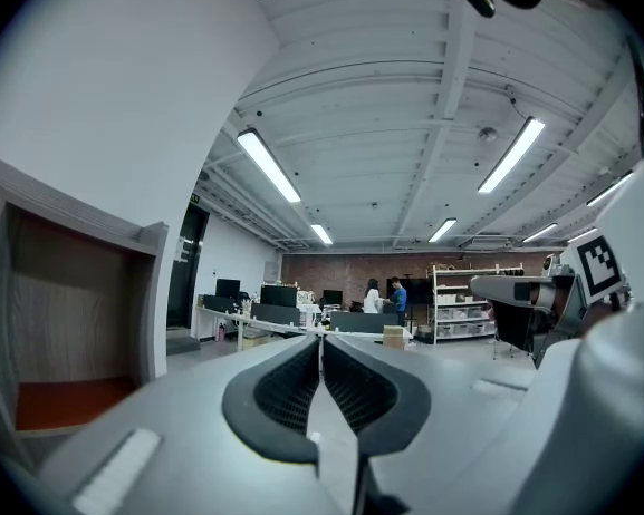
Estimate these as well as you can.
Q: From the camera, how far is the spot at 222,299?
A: 258.9 centimeters
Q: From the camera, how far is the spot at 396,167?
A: 201.1 centimeters
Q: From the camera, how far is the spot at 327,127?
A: 151.1 centimeters
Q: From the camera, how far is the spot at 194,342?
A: 235.9 centimeters
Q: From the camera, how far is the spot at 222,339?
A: 316.9 centimeters
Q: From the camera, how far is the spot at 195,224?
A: 291.5 centimeters
